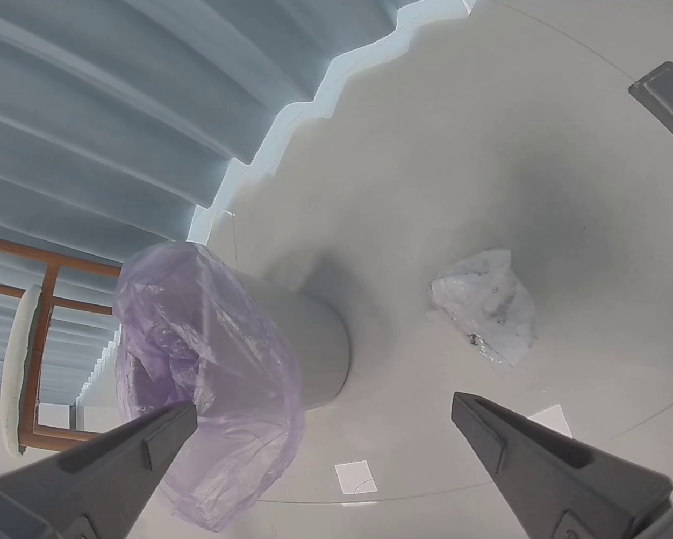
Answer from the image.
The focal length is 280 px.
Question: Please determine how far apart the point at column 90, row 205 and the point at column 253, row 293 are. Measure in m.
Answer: 0.686

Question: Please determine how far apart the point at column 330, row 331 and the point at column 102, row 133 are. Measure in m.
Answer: 0.679

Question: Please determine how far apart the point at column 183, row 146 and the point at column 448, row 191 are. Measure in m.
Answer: 0.660

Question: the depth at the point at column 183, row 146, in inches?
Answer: 25.1

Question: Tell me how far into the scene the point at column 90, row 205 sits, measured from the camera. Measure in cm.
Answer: 59.3

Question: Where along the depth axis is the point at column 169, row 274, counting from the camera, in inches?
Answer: 9.2

